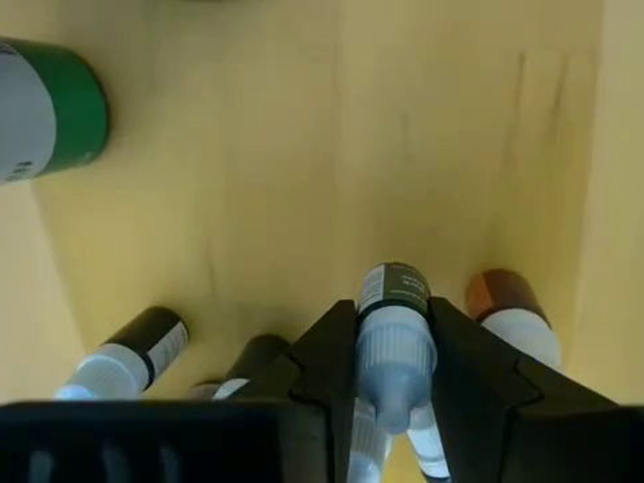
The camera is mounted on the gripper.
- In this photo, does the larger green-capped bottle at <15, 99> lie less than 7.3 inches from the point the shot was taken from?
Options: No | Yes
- Yes
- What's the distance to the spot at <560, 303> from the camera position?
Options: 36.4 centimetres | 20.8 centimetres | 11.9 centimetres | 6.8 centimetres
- 11.9 centimetres
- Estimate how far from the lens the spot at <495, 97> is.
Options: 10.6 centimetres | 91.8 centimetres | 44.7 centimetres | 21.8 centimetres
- 10.6 centimetres
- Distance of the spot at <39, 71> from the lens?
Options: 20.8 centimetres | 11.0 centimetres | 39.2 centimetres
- 11.0 centimetres
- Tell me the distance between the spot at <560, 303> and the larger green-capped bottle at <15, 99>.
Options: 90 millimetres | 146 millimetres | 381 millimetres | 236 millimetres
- 146 millimetres
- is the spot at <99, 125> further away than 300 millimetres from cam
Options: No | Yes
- No
